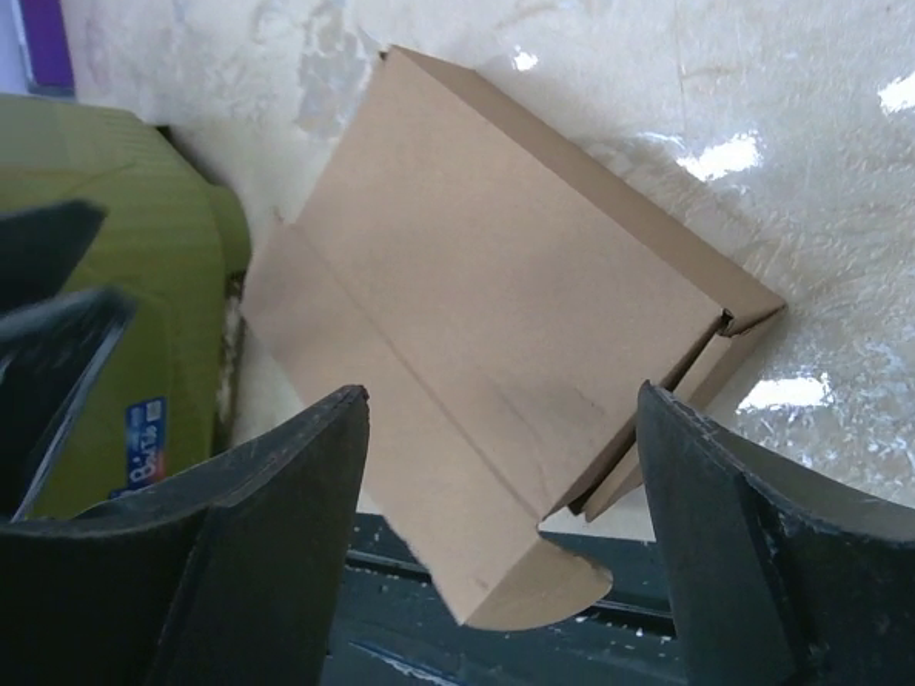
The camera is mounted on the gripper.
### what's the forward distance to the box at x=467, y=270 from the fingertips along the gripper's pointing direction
roughly 7 centimetres

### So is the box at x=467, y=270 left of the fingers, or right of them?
left

